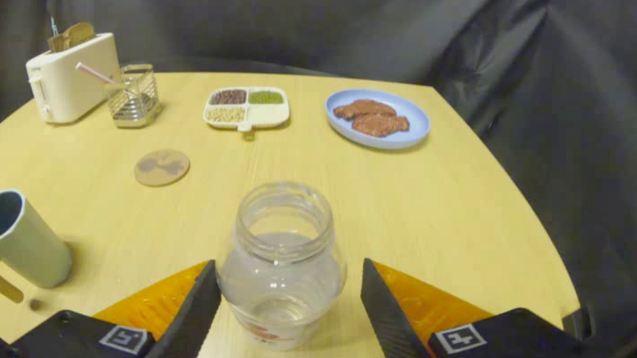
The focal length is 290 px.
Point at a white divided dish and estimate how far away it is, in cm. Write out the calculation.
Pixel: (264, 116)
Endpoints: (204, 109), (289, 109)
Size in the image = 289 - 204 = 85 px
Actual size ≈ 15.2 cm
Depth = focal length × actual size / size in the image = 290 × 15.2 / 85 = 51.9 cm
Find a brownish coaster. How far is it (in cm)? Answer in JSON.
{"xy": [161, 167], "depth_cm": 37.5}
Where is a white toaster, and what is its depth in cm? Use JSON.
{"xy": [69, 91], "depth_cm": 43.6}
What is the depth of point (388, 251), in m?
0.284
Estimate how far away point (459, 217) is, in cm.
32.4
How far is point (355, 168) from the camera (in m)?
0.395
